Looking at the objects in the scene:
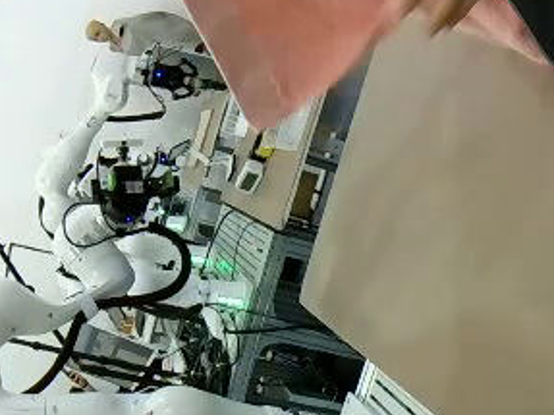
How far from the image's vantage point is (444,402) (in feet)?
2.341

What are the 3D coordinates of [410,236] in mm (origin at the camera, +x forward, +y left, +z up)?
(911, -176, -37)

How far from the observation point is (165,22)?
439.4 cm

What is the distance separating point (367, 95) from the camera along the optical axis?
1.227m

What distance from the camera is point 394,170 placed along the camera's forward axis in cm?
102.1

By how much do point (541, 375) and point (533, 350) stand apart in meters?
0.029

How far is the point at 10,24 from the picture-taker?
4.283 m

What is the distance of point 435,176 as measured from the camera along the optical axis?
0.891m

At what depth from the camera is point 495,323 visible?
0.673m

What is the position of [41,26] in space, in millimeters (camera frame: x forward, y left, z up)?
(4333, 1551, 1214)

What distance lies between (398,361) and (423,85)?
417 millimetres

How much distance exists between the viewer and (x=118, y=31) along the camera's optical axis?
14.413ft

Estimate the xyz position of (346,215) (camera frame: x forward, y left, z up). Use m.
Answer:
(1.158, -0.115, -0.012)

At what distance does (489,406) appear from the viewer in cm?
63.5
